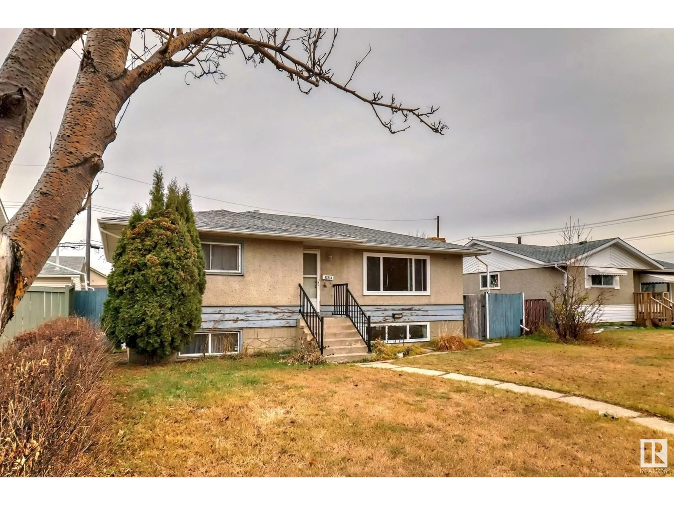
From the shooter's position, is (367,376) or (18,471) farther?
(367,376)

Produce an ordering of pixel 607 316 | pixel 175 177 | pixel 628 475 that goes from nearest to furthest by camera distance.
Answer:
pixel 628 475, pixel 175 177, pixel 607 316

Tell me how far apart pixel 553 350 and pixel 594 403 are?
5.63m

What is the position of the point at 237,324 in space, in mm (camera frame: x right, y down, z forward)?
(-2311, 1677, 9508)

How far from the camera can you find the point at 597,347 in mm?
11367

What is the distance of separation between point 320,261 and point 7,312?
31.8 feet

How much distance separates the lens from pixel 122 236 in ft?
27.3

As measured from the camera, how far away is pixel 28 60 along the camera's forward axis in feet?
5.63

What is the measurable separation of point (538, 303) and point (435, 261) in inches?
186

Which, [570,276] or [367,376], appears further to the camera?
[570,276]

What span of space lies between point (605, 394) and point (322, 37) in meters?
6.04

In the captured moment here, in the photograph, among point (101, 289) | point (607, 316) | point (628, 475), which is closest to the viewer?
point (628, 475)

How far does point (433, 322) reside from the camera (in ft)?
41.2

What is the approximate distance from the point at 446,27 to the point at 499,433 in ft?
12.8

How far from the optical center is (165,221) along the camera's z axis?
827 centimetres

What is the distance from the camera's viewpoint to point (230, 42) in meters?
4.04

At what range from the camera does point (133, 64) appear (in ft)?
10.5

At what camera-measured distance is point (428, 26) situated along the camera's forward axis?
11.2ft

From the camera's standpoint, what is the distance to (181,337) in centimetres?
823

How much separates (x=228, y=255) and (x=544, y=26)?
310 inches

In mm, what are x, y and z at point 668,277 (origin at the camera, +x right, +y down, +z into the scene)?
(15885, 1197, 19641)

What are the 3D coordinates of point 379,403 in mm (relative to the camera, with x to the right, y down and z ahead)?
(560, 1983, 5402)

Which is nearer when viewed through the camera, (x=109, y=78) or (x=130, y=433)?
(x=109, y=78)
